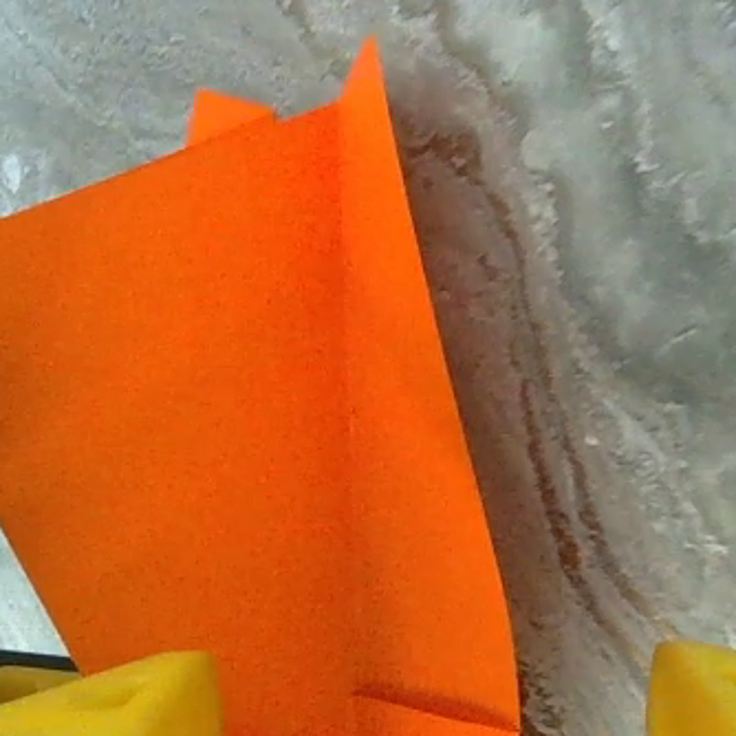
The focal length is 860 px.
- What's the left-right separation from the fingertips to the orange sheet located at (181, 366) in centimeters? Roughly is fine. Answer in a sentence.
- Lining my fingers up with the orange sheet takes a sideways move of 4cm left.
- wrist cam: the orange sheet above or below the jaws' center line, how far
Answer in centimeters. Roughly is fine. Answer in a sentence.
- The up/down move of the end effector in its own frame that lines it up with the orange sheet is 1cm up.
- From the fingertips, how far forward (along the gripper axis) is the orange sheet in centimeters? Roughly is fine. Answer in a sentence.
- In the gripper's forward direction, the gap from the tips to the orange sheet measures 6cm.
